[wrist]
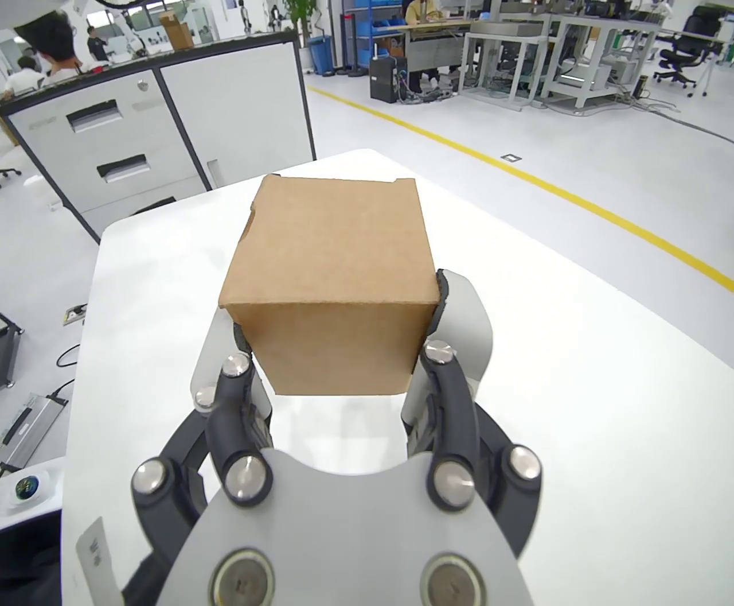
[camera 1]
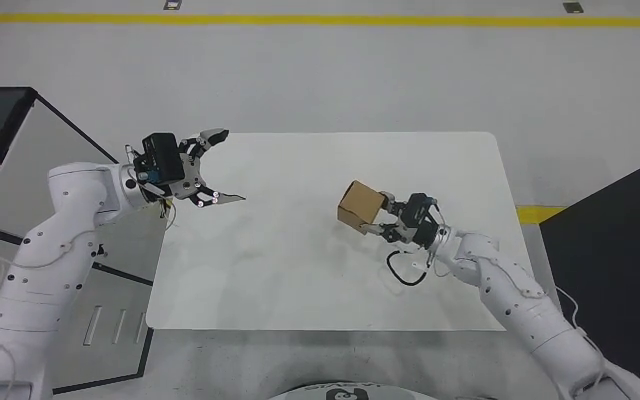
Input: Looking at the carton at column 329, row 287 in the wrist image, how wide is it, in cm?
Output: 7.7
